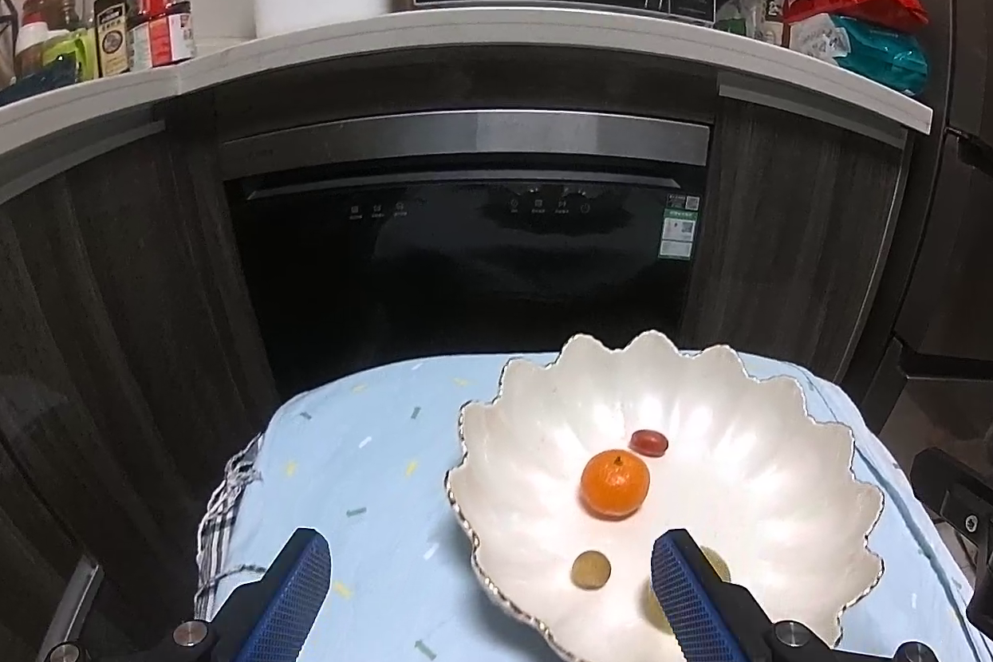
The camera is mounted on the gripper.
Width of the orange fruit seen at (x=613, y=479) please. 0.046 metres
